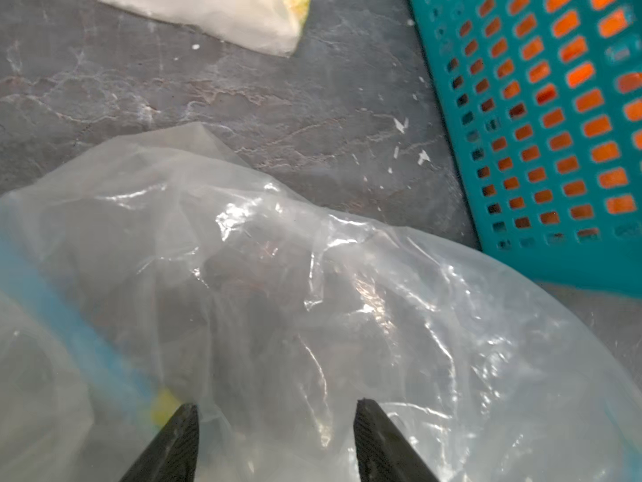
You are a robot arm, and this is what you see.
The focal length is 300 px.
1. Q: fingertip offset to the teal basket at (x=589, y=258) in gripper frame?
Right: 14.9 cm / up: 2.3 cm / forward: 6.3 cm.
2. How far to the left or right of where the gripper is pointing is the blue zip strip at (x=43, y=299)?
Left: 8.1 cm.
3. Estimate the camera's range to the blue zip strip at (x=43, y=299).
Approximately 10.2 cm.
4. To point my fingers straight at the blue zip strip at (x=43, y=299), up or down in my image?
Up.
